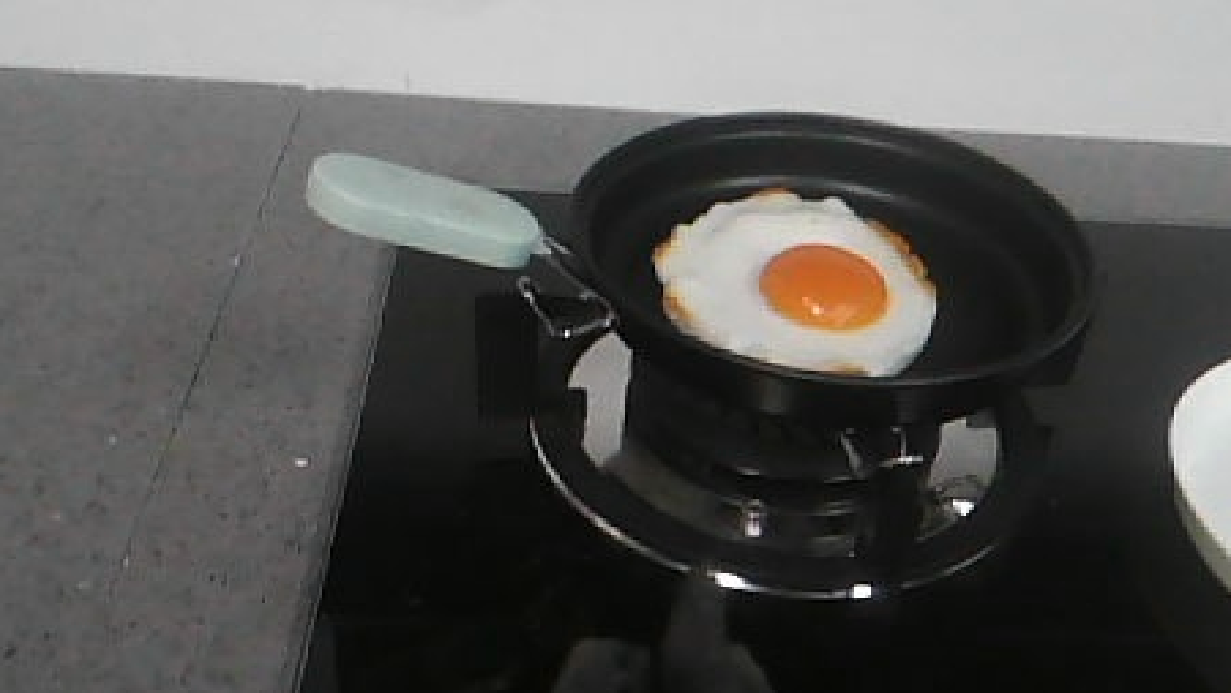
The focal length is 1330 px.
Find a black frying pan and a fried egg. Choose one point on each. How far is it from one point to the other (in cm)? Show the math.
Black frying pan: at (1003, 249), depth: about 45.3 cm
Fried egg: at (776, 276), depth: about 41.6 cm
Offset in the image plane: about 8.0 cm
Depth offset = 45.3 - 41.6 = 3.7 cm
Straight-line distance = sqrt(offset in the image plane^2 + depth offset^2) = sqrt(8.0^2 + 3.7^2) = 8.8 cm
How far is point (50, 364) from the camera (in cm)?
47.8
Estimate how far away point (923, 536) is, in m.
0.42
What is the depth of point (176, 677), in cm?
37.1
